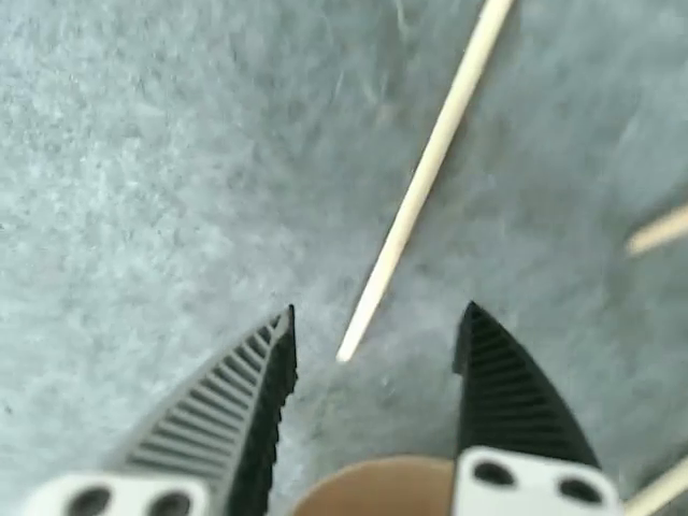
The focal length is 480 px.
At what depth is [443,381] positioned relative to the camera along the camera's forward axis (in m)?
0.161

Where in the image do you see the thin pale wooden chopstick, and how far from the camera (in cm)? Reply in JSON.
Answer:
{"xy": [425, 176], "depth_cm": 14.7}

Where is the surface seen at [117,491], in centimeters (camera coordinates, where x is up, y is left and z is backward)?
(-3.4, 3.3, -7.1)

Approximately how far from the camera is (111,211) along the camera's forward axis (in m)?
0.180

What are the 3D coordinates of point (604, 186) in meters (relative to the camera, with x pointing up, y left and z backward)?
(0.021, -0.073, -0.136)

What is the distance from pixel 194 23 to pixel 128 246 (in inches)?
3.23

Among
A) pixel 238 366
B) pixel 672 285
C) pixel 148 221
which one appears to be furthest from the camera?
pixel 148 221

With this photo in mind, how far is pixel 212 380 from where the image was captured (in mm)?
98

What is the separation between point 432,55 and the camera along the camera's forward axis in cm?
13.9

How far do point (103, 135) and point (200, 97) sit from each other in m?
0.041

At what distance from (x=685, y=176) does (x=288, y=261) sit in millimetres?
118

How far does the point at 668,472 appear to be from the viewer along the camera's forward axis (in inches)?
5.85

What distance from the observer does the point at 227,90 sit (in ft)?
0.518

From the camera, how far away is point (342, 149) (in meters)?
0.152

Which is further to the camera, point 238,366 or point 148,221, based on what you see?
point 148,221

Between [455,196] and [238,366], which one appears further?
[455,196]

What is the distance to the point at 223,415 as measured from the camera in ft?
0.293

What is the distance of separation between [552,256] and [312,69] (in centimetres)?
9.1
